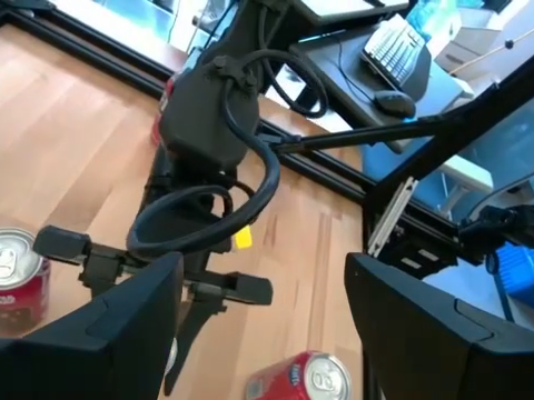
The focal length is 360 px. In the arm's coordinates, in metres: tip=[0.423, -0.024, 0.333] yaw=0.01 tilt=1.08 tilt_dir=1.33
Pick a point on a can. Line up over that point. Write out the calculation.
Can: pixel (309, 377)
Going straight down, the gripper lands: below the image
Gap right in the image ≈ 0.168 m
Gap up in the image ≈ 0.030 m
Image right, in the arm's axes = (cos(yaw), sin(yaw)) = (cos(0.01), sin(0.01)) = (1.000, 0.010)
Image up, in the arm's axes = (-sin(yaw), cos(yaw)) = (-0.010, 1.000)
Move = gap right · image right + gap up · image up = 0.168 · (1.000, 0.010) + 0.030 · (-0.010, 1.000) = (0.168, 0.032) m
Goal = tip + move = (0.423, -0.024) + (0.168, 0.032) = (0.591, 0.008) m
Distance to move = √(0.168² + 0.032²) = 0.171 m
Lined up before moving (within 0.02 m)? 0.171 ≥ 0.02, so no
